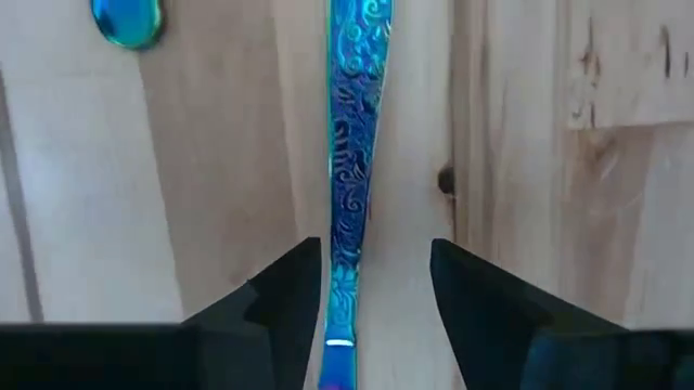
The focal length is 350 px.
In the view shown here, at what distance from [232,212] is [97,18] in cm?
6.9

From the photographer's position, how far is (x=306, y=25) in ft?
0.341

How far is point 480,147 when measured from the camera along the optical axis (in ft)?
0.360

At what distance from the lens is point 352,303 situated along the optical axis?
117 mm

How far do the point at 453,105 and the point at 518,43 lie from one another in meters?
0.026

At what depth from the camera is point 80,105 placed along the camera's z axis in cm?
10.9

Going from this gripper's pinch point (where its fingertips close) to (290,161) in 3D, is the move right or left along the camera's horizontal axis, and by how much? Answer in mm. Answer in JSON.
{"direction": "left", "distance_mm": 28}

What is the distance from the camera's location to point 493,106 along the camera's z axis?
0.353ft

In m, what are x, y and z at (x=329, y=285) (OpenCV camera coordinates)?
(-0.006, 0.031, 0.119)

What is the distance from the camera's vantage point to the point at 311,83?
0.351 ft

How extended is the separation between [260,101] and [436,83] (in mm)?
54

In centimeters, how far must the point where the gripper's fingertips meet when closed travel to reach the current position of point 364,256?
0.9

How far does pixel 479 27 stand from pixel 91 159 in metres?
0.127

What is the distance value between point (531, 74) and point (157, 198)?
124mm

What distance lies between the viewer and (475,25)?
0.339 ft

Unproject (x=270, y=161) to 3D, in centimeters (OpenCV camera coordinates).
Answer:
(-2.4, -1.0, 11.1)

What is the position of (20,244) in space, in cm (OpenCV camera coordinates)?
(-10.9, 1.7, 11.7)

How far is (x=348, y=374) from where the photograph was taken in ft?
0.402

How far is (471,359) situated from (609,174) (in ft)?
0.252

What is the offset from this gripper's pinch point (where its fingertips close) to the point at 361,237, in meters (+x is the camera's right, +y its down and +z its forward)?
(-0.005, -0.004, 0.004)

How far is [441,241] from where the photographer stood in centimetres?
10.3

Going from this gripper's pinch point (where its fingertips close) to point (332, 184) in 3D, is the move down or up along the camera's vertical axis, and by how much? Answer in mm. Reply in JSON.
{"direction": "up", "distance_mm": 21}
